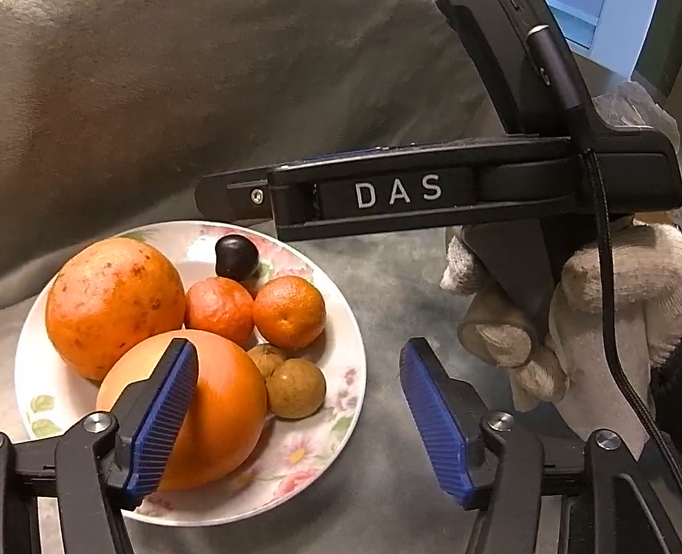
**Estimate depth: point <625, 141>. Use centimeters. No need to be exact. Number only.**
8

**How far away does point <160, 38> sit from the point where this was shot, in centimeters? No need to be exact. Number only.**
16

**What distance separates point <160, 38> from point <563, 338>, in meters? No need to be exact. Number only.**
0.23

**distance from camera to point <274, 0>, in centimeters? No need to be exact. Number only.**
19

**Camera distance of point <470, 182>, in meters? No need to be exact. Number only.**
0.09

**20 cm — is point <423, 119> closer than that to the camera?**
No.

